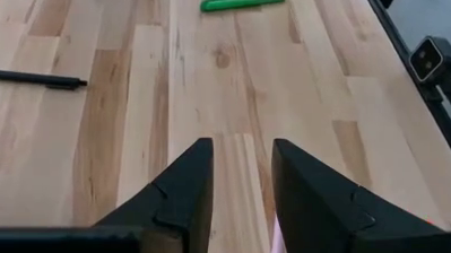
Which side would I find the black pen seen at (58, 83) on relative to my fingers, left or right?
left
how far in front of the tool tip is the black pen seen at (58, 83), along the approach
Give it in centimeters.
around 27.9 cm
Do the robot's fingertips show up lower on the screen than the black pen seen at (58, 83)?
yes
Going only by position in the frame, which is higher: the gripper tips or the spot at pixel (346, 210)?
the gripper tips
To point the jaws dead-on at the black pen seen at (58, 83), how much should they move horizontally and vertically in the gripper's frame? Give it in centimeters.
left by 18.2 cm and down by 7.0 cm
